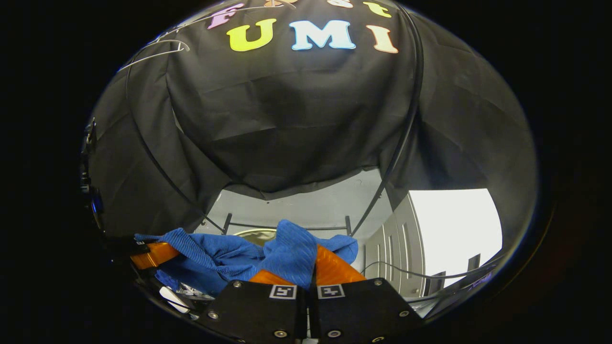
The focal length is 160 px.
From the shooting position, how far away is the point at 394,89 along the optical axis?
0.72 metres

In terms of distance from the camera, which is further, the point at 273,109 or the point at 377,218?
the point at 377,218

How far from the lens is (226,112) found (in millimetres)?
819

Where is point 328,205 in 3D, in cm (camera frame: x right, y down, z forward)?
(17.4, 26.8, 117.8)

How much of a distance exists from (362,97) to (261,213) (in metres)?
1.25

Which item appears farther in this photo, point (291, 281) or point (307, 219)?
point (307, 219)

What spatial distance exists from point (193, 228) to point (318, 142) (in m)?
1.41

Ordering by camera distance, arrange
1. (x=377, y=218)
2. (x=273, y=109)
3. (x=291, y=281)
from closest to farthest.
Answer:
(x=291, y=281) → (x=273, y=109) → (x=377, y=218)

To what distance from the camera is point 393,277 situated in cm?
32.0

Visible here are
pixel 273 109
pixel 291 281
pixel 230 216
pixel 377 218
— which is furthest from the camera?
pixel 230 216

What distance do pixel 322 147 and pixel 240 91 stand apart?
70.4 centimetres

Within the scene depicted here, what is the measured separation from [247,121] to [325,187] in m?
0.85

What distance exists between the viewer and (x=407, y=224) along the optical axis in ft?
1.18

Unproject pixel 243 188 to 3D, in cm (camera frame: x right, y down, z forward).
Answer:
(-60.4, 13.3, 136.5)

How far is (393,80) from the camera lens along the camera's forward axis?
671mm

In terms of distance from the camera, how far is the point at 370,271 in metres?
0.54

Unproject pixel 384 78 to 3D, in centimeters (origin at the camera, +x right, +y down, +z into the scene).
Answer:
(48.1, -68.5, 67.6)

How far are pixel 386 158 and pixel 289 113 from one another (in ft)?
2.82

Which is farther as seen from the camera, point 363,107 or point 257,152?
point 257,152

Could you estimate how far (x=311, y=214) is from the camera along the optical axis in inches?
45.17

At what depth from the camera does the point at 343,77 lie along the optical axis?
0.69m

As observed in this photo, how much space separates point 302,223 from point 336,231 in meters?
0.27

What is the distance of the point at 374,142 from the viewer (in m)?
1.05
